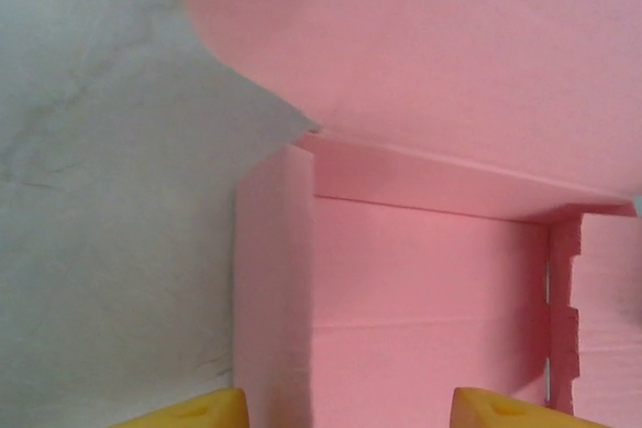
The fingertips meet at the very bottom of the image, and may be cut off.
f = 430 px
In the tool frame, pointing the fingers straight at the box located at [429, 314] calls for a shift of 3 centimeters to the right and 2 centimeters down.
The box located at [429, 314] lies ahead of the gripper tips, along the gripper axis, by 7 centimeters.
